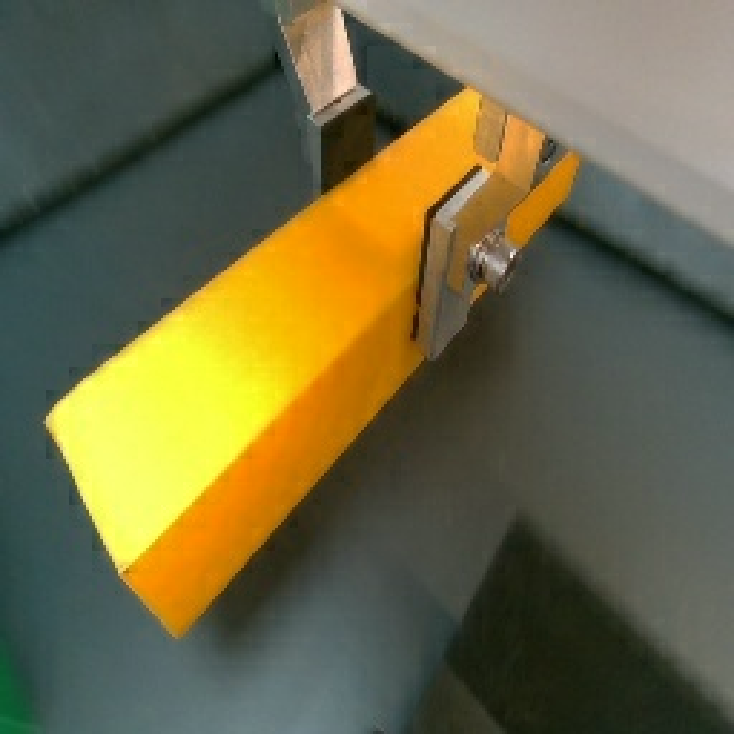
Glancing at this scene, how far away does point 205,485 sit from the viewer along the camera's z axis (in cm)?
8.9

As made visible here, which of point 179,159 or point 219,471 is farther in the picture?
point 179,159

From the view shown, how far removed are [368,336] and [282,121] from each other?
0.227 m

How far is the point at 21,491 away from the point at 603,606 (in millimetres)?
200

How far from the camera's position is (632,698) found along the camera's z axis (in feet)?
0.353

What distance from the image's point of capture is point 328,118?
0.407ft

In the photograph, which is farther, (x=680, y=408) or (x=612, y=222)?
(x=612, y=222)

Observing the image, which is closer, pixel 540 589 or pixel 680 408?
pixel 540 589

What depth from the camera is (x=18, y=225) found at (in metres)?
0.249

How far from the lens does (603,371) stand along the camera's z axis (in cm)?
19.4

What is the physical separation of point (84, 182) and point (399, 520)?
241 mm

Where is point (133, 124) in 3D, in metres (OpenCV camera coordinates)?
(-0.140, -0.115, 0.278)

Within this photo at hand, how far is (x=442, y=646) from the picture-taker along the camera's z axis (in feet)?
0.465

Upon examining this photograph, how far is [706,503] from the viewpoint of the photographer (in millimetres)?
164

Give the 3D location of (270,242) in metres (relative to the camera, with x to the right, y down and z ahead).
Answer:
(-0.024, -0.026, 0.123)

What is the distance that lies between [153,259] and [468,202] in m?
0.187

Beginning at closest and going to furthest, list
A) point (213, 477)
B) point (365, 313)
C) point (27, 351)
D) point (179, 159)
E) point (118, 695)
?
point (213, 477), point (365, 313), point (118, 695), point (27, 351), point (179, 159)

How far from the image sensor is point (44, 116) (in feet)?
0.827

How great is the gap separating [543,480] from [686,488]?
0.174ft

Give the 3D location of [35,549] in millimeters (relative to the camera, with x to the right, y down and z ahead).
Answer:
(-116, 48, 160)

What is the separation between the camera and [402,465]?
17.3cm

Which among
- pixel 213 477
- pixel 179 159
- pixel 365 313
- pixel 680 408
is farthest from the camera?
pixel 179 159
